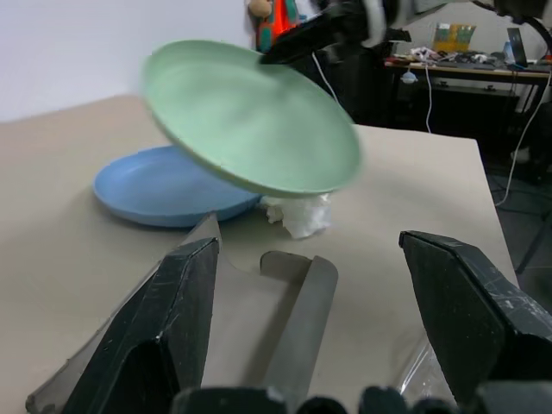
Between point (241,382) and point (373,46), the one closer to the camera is point (241,382).
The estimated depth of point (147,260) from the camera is 26.3 cm.
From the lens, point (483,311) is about 6.4 cm away.
